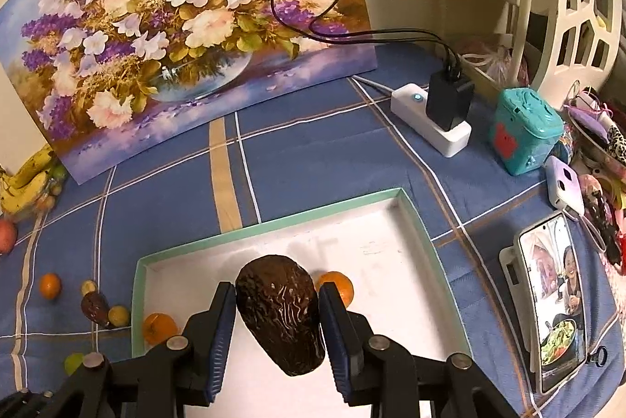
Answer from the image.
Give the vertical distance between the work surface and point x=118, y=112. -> Relative to the work surface, the height of point x=118, y=112 is 8.0 cm.
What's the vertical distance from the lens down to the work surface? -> The camera is 25.2 cm above the work surface.
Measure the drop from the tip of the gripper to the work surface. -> The tool tip's height over the work surface is 12.6 cm.
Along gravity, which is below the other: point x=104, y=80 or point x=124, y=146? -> Of point x=104, y=80 and point x=124, y=146, point x=124, y=146 is lower.
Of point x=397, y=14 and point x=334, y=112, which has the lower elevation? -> Of point x=397, y=14 and point x=334, y=112, point x=334, y=112 is lower.
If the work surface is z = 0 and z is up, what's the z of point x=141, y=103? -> Measured up from the work surface, point x=141, y=103 is at 7.4 cm.
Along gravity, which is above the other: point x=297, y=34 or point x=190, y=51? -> Of point x=297, y=34 and point x=190, y=51, point x=190, y=51 is higher.
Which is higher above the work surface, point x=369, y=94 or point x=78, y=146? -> Of point x=369, y=94 and point x=78, y=146, point x=78, y=146 is higher.
